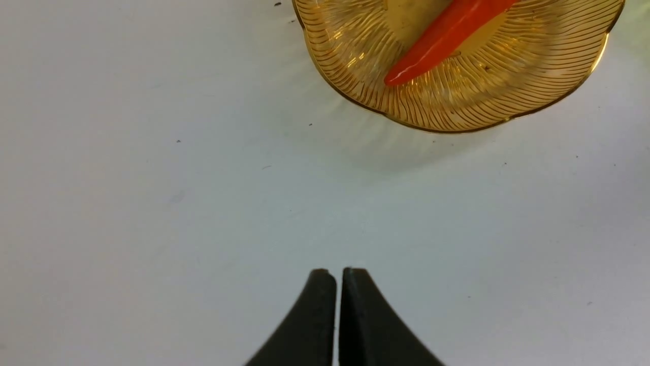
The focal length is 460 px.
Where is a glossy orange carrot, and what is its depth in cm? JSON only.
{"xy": [465, 16], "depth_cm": 34.9}
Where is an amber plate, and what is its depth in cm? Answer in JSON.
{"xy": [526, 60], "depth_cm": 36.8}
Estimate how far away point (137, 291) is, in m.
0.395
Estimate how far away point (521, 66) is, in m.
0.368
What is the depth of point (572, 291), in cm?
36.2
